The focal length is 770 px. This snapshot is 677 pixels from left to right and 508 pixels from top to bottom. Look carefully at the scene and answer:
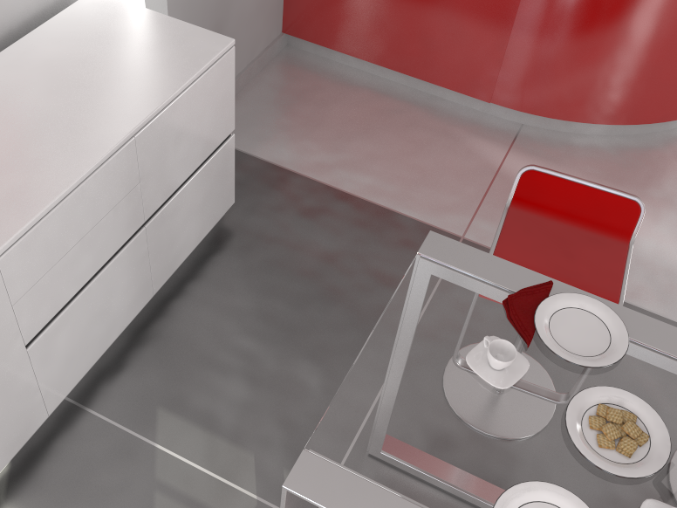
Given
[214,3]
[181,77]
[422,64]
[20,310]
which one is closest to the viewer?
[20,310]

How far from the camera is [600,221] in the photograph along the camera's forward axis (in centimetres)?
242

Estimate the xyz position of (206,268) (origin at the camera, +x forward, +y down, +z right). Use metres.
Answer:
(3.14, 0.06, -0.54)

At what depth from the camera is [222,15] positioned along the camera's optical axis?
3.56 meters

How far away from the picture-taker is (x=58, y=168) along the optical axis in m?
2.18

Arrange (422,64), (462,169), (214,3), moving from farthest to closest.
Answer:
(422,64) > (462,169) > (214,3)

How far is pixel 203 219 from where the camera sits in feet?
10.0

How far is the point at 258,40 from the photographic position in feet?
13.2

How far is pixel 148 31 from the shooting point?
8.87ft

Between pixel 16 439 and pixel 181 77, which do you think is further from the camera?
pixel 181 77

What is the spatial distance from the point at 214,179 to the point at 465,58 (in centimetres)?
156

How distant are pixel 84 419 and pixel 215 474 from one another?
50 centimetres

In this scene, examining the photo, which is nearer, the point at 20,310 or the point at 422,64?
the point at 20,310

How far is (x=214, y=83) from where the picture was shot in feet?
8.86

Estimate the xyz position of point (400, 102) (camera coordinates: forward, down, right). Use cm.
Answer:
(406, -79, 32)

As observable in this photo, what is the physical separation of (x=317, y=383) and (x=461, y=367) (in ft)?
3.91

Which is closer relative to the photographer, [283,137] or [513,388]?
[513,388]

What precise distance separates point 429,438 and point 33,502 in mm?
1479

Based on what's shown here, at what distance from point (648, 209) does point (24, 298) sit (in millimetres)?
2806

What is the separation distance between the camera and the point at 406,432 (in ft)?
5.16

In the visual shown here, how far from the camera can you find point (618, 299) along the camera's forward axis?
7.35 feet

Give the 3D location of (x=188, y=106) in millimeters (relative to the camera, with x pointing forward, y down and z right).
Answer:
(2589, -496, -506)

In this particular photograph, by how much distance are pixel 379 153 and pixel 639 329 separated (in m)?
2.11
